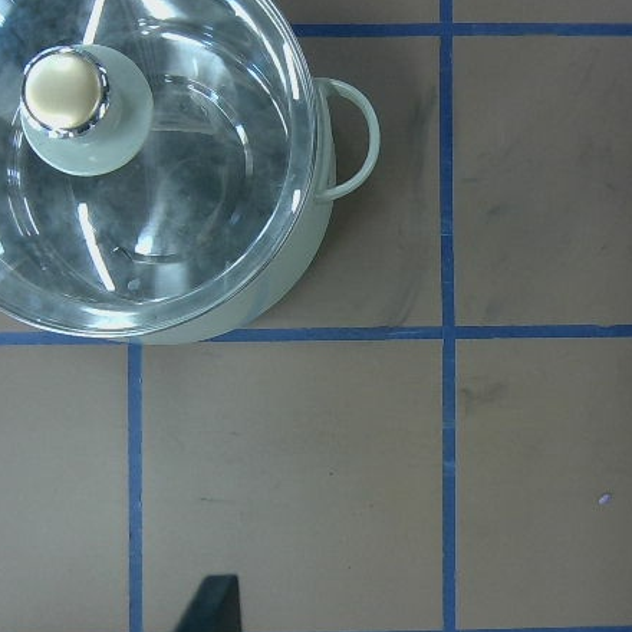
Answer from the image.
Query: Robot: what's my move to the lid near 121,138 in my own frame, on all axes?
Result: Left by 15.1 centimeters, then up by 14.5 centimeters, then forward by 19.9 centimeters.
